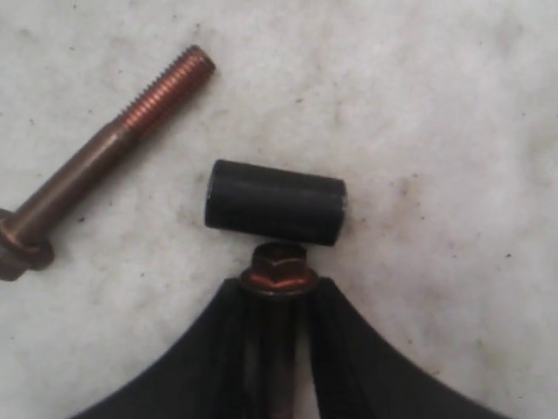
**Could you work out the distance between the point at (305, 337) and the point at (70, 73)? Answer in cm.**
roughly 9.4 cm

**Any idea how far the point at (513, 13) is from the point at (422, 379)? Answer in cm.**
roughly 9.7 cm

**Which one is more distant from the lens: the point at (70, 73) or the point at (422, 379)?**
the point at (70, 73)

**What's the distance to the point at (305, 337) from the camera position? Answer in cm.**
roughly 12.0 cm

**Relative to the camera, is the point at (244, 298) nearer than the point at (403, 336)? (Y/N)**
Y

